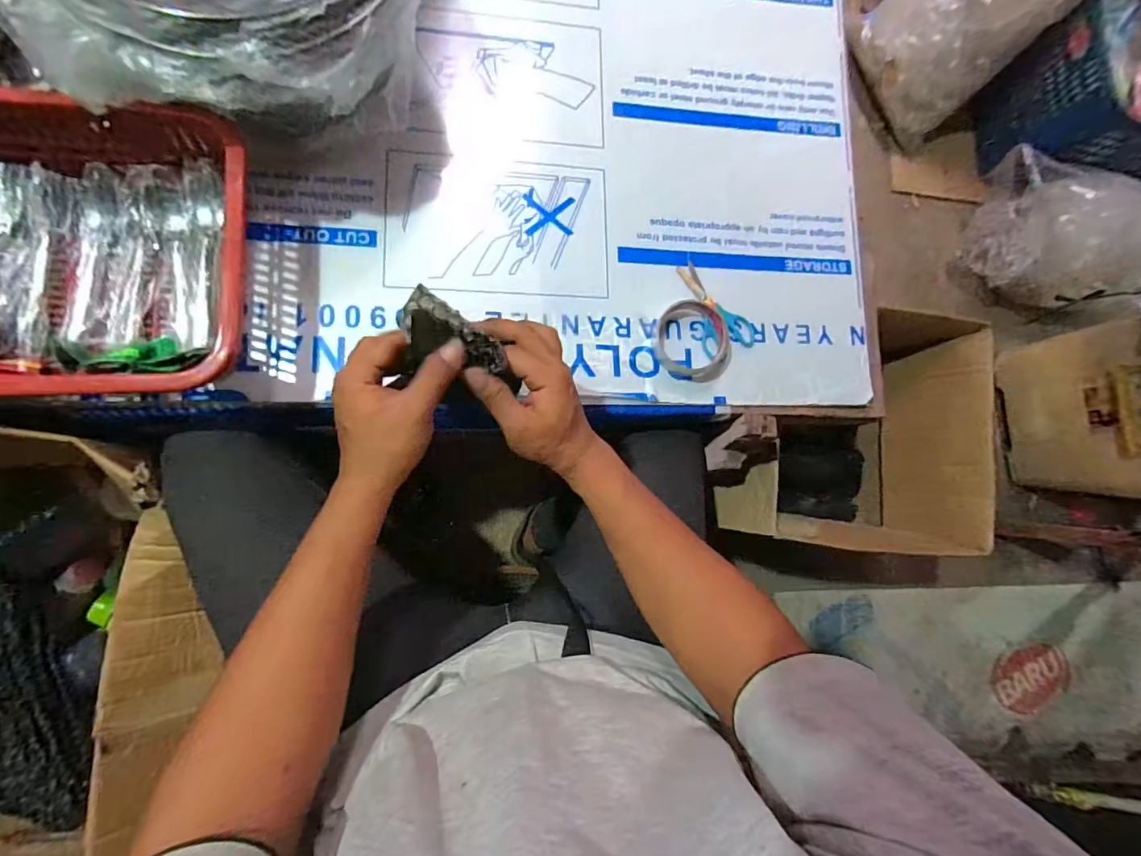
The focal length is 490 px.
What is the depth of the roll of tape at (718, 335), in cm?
57.0
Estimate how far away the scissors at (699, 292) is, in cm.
58.0
